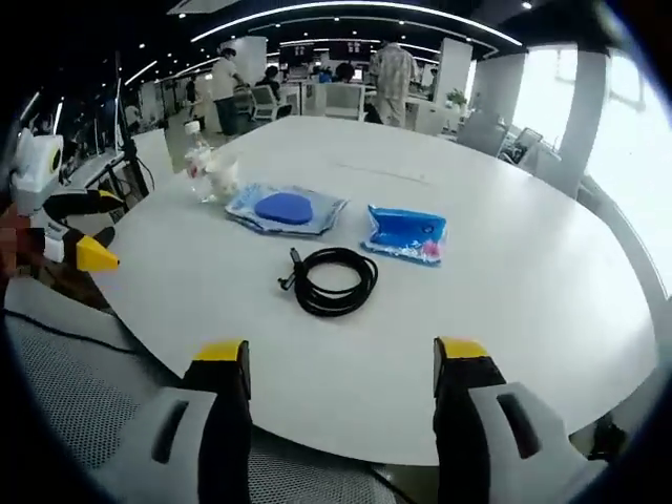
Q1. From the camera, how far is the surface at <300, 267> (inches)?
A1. It's roughly 11.1 inches from the lens.

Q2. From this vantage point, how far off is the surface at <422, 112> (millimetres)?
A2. It's about 2383 millimetres away.

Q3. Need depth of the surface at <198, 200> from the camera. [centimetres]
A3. It's roughly 41.9 centimetres from the lens.

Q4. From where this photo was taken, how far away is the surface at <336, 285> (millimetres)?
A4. Estimated at 285 millimetres.

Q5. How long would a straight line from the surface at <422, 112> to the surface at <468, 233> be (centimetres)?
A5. About 279.4 centimetres, straight-line.

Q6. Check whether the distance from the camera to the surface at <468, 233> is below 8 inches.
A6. nope

